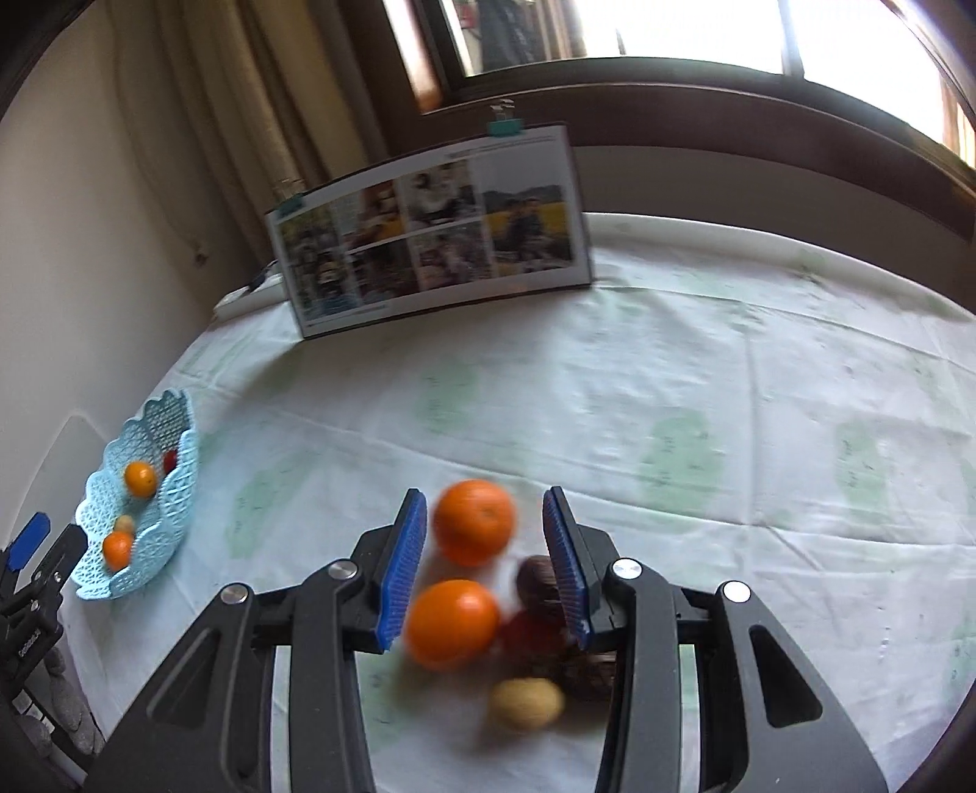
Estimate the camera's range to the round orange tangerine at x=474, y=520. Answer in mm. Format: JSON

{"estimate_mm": 151}

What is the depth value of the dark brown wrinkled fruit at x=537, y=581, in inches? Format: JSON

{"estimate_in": 4.9}

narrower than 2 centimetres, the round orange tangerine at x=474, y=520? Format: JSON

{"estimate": false}

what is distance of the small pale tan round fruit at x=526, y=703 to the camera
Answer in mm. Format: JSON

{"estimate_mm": 102}

